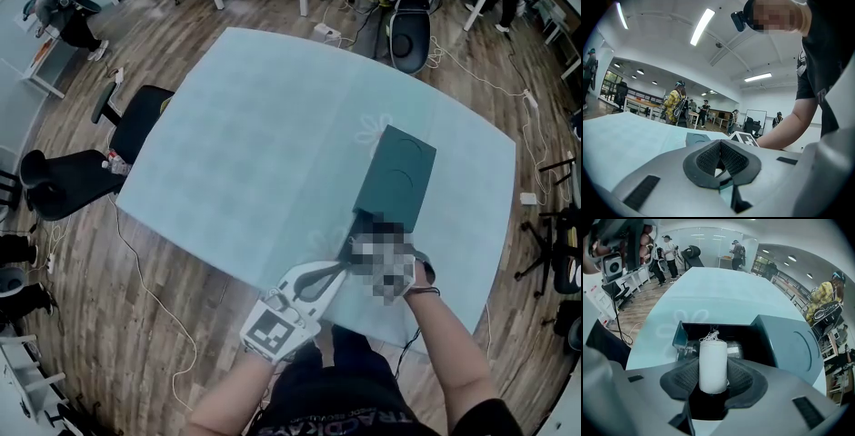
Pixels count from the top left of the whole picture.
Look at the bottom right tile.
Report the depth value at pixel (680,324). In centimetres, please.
Roughly 11 cm from the viewpoint.

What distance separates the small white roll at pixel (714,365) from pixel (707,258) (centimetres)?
About 445 cm apart.

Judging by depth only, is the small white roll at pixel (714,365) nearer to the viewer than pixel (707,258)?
Yes

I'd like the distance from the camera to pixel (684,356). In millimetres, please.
Close to 131 mm.

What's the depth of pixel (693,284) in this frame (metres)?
The depth is 0.30 m.

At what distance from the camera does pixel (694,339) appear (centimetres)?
About 15 cm.

